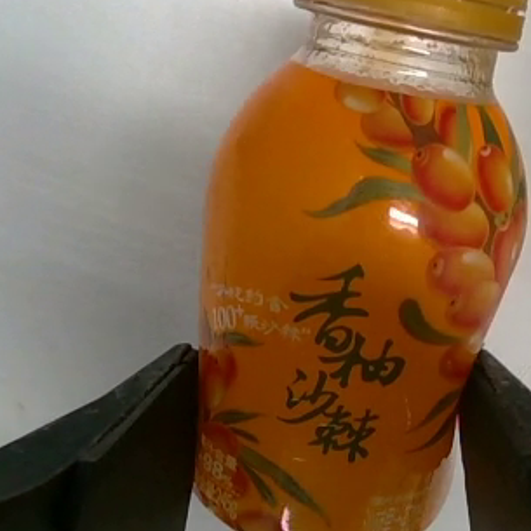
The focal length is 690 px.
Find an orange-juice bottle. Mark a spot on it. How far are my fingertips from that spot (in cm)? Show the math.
Where the fingertips would meet: pixel (331, 363), depth ≈ 14.9 cm
Orange-juice bottle: pixel (366, 197), depth ≈ 9.5 cm
Forward = object depth - fingertip depth = 9.5 - 14.9 = -5.4 cm
Right of the fingertips ≈ 0.7 cm
Down from the fingertips ≈ -2.9 cm
Distance = √(forward² + right² + down²) = √((-5.4)² + 0.7² + (-2.9)²) = 6.2 cm
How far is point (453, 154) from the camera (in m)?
0.098
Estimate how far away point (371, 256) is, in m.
0.096
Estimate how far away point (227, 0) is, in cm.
20.0
